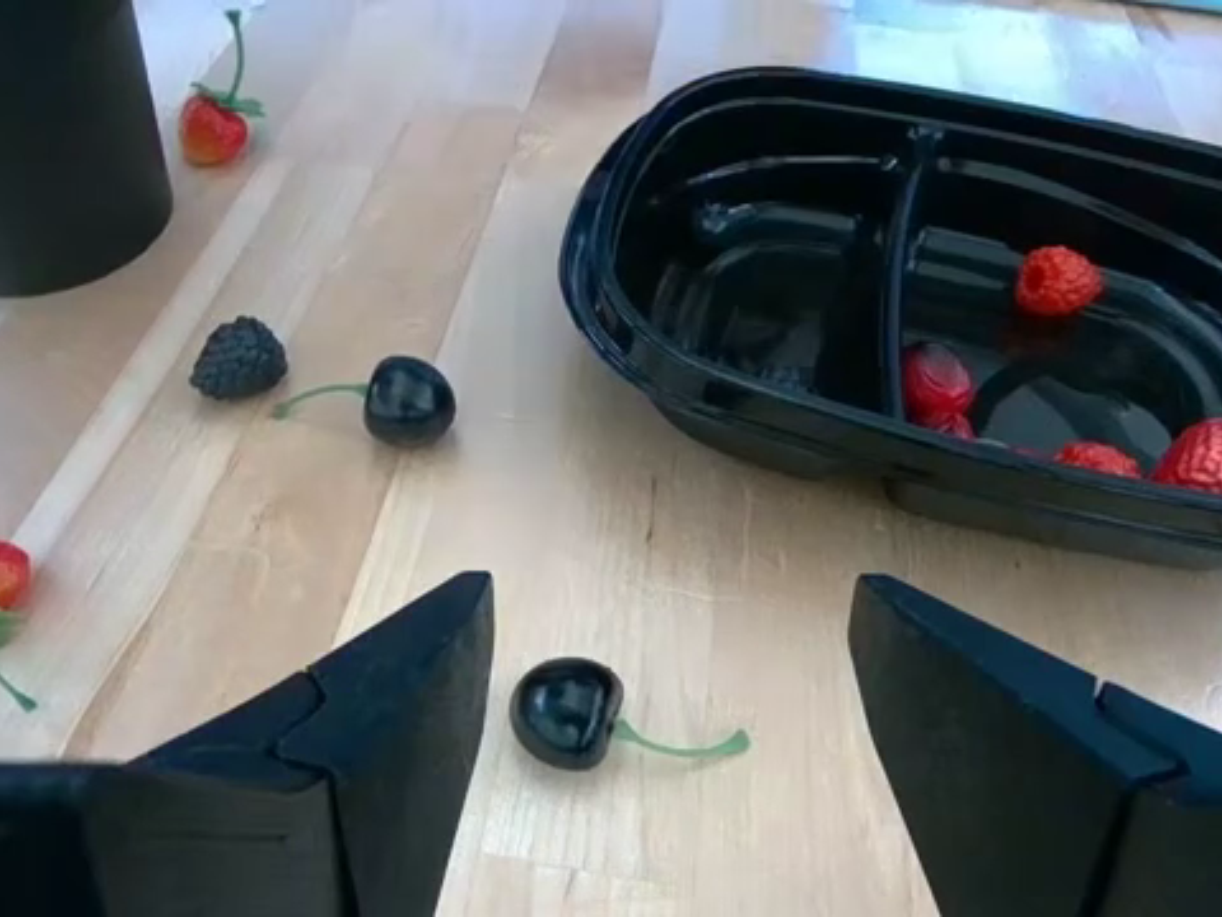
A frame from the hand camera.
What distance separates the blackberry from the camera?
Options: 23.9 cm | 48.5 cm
23.9 cm
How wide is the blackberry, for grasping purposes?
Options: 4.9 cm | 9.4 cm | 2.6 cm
2.6 cm
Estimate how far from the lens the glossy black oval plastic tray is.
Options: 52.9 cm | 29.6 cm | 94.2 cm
29.6 cm
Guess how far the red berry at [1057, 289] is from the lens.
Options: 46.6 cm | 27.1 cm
27.1 cm
